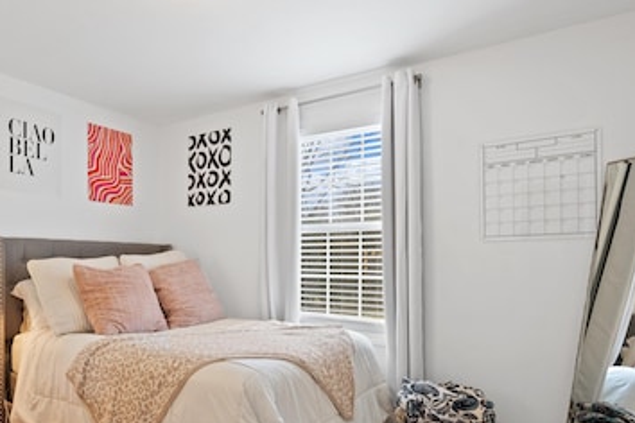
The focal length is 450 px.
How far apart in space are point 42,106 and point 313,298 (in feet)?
7.87

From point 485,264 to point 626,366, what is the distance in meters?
0.80

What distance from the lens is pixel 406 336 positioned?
289 centimetres

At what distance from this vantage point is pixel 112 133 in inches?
141

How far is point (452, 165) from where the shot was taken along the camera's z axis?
3.02 meters

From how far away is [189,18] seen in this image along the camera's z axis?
94.3 inches

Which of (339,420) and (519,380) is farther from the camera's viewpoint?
(519,380)

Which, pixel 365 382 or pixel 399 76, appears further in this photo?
pixel 399 76

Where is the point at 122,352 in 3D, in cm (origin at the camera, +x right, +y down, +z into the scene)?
(-92, 66, 195)

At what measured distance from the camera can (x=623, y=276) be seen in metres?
2.49

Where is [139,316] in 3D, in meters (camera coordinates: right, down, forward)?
(-1.08, 0.63, 2.53)

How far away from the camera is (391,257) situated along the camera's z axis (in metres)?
3.01

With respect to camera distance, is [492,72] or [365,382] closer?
[365,382]

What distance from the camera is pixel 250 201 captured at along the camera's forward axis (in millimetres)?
3611

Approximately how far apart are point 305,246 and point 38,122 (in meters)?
2.13

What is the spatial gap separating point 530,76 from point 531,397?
5.83 ft

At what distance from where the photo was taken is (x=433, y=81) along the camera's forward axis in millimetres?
3133

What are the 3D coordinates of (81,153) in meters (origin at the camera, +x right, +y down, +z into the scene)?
(-1.83, -0.45, 3.29)

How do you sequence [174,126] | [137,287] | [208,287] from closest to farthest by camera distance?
[137,287] → [208,287] → [174,126]

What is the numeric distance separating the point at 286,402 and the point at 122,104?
9.10 ft

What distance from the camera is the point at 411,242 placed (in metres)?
2.93

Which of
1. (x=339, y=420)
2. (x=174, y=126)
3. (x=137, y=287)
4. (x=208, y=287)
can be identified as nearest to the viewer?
(x=339, y=420)

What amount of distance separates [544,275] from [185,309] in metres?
2.11
